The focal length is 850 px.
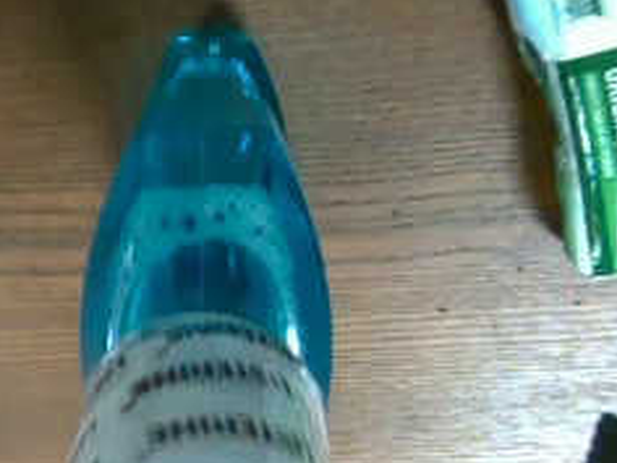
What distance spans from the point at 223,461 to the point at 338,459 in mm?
213

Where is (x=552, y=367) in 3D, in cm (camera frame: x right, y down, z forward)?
(7.4, 4.2, 28.7)

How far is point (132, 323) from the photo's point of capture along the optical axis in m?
0.113

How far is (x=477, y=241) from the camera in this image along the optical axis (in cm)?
27.0

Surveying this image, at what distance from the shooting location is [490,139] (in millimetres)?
260

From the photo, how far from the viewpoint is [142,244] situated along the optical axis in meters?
0.117

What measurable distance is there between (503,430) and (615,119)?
114 millimetres

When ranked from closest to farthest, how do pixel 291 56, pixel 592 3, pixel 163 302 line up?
1. pixel 163 302
2. pixel 592 3
3. pixel 291 56

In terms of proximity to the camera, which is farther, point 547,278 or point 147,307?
point 547,278

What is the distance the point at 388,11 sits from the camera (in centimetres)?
24.4

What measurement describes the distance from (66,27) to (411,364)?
151mm

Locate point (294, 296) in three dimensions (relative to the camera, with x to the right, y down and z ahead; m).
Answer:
(-0.002, 0.009, 0.121)

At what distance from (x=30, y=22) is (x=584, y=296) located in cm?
18.7

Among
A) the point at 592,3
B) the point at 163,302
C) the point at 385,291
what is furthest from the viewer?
the point at 385,291

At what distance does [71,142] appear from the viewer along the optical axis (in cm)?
24.9

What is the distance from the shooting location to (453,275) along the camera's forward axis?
274 millimetres

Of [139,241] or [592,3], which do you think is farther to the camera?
[592,3]

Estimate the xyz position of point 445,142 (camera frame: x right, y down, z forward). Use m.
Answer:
(0.039, -0.026, 0.259)

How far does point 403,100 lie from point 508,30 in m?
0.034

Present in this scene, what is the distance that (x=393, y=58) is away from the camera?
24.9cm

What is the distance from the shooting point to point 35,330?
0.880ft

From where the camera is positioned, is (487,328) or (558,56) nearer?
(558,56)

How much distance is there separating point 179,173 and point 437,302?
6.59 inches
